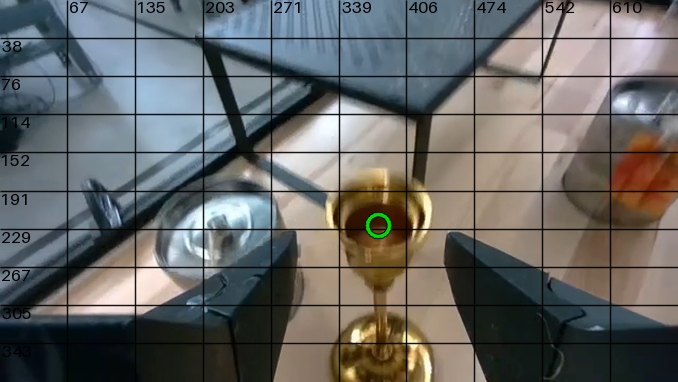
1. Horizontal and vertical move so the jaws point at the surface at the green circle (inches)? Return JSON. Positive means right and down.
{"right_in": 0.1, "down_in": -0.4}
